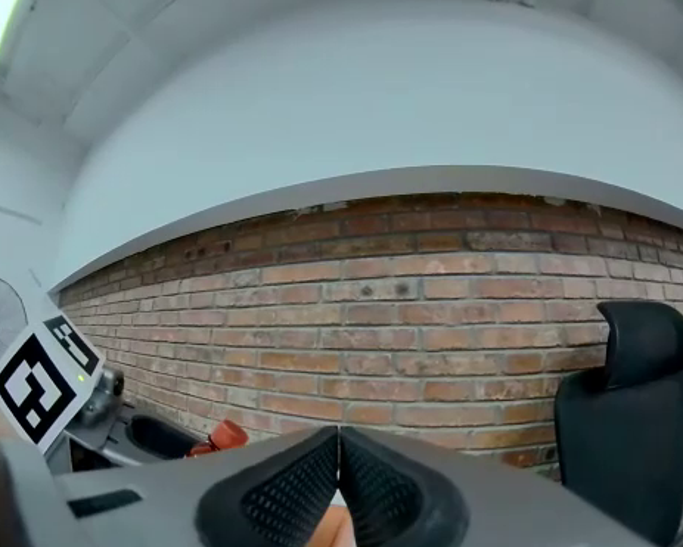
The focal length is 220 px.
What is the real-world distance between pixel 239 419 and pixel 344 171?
0.69 metres

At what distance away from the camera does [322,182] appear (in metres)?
0.49

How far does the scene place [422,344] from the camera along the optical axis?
0.46 m

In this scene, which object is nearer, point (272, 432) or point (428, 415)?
point (428, 415)

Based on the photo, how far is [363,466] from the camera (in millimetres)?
71

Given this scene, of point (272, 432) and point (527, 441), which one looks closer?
point (527, 441)

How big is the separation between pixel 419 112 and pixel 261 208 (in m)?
0.45

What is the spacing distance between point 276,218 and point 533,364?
761 millimetres

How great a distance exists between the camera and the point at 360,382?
46.6 centimetres

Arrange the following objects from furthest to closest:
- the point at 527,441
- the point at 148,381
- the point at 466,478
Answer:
the point at 148,381, the point at 527,441, the point at 466,478

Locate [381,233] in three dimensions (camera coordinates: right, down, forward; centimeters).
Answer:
(9.7, -9.9, 55.1)

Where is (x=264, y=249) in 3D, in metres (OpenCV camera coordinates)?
(-0.219, -0.071, 0.630)

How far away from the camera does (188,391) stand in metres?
0.58

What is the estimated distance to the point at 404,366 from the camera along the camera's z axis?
1.485ft

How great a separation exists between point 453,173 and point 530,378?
1.568 feet

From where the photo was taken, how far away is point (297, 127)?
546 mm

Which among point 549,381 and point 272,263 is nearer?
point 549,381

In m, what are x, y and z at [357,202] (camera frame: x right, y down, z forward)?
(0.042, -0.188, 0.589)

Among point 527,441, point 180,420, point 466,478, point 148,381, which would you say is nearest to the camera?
point 466,478

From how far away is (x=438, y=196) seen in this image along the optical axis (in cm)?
53.7

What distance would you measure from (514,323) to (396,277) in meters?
0.29

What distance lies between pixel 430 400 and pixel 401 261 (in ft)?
1.06

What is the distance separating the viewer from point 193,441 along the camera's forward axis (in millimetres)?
151
